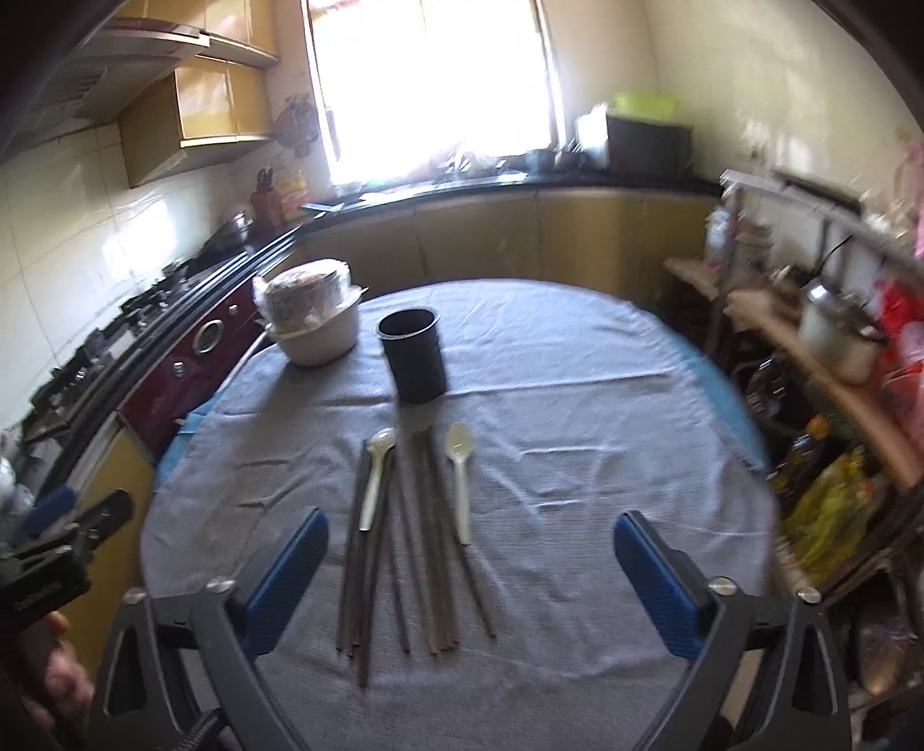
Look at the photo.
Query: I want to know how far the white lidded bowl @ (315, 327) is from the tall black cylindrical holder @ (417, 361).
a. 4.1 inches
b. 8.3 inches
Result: b
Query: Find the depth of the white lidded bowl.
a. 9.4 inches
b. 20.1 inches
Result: b
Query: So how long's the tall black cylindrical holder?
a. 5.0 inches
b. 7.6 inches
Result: a
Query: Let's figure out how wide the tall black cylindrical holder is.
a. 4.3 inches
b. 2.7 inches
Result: b
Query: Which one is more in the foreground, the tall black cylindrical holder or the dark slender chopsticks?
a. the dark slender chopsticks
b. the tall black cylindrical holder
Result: a
